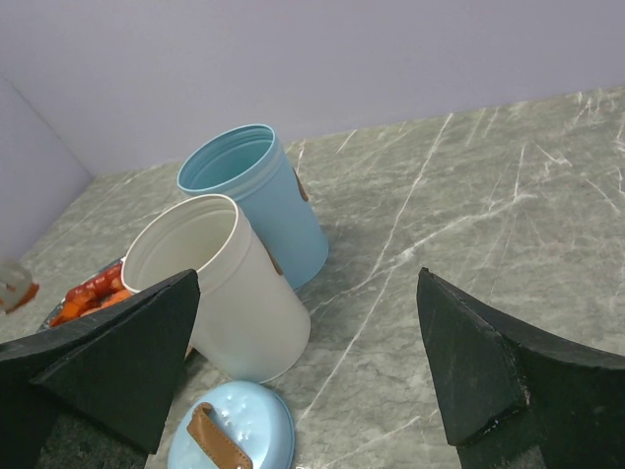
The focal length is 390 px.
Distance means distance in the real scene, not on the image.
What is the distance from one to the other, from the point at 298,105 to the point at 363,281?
1.156 ft

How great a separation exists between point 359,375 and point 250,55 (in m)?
0.496

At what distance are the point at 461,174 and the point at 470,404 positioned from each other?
41.8 centimetres

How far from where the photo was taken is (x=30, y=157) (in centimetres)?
79.9

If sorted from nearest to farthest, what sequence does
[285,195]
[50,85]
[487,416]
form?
[487,416]
[285,195]
[50,85]

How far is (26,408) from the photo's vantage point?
0.212ft

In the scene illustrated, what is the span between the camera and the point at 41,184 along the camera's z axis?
0.817 metres

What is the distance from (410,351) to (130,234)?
0.515 metres

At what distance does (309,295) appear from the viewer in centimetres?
42.5

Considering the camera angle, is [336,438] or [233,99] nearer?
[336,438]

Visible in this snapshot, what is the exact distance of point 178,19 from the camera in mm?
588

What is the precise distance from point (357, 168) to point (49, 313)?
0.502 meters

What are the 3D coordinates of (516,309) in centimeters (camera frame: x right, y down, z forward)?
(17.5, 6.5, 32.9)

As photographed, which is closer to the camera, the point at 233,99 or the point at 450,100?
the point at 450,100

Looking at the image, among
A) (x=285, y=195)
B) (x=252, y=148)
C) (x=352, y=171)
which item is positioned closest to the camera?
(x=285, y=195)

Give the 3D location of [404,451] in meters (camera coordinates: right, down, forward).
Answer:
(0.069, 0.162, 0.286)

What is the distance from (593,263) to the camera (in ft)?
1.090

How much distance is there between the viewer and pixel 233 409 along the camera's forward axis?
330 mm

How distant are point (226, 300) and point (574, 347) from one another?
0.830ft

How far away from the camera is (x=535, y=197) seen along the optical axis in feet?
1.330

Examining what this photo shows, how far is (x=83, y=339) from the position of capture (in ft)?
0.271

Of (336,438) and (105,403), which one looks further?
(336,438)

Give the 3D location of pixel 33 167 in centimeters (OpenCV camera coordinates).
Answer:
(-57.9, -13.8, 80.3)
